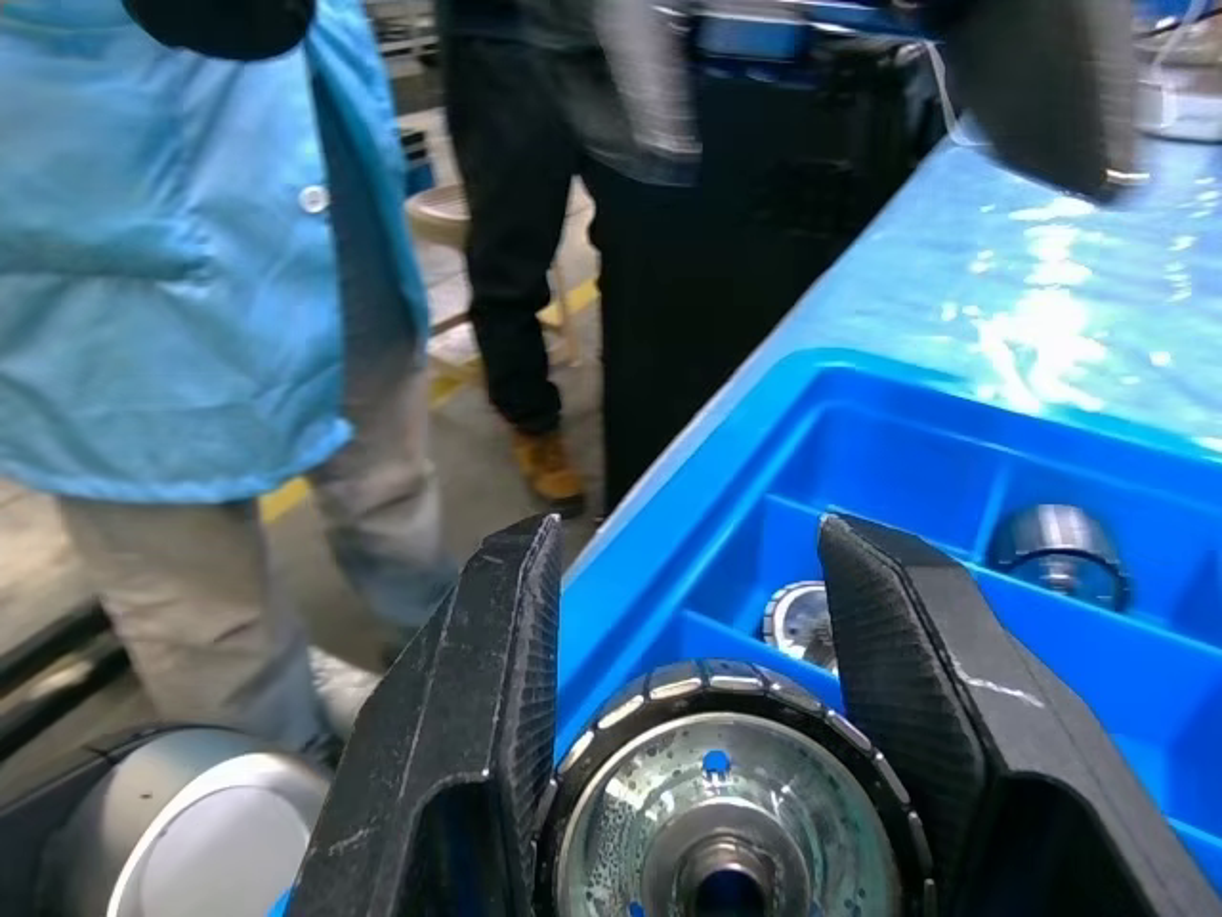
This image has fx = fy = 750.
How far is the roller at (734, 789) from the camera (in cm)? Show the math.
True size ≈ 3.2 cm
Edges: (558, 789), (898, 789)
Size in pixels = 898 - 558 = 340 px
Distance from the camera = focal length * true size / size in pixels = 750 * 3.2 / 340 = 7.1 cm
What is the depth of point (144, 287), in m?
0.477
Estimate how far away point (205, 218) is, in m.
0.476
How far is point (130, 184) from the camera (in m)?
0.443
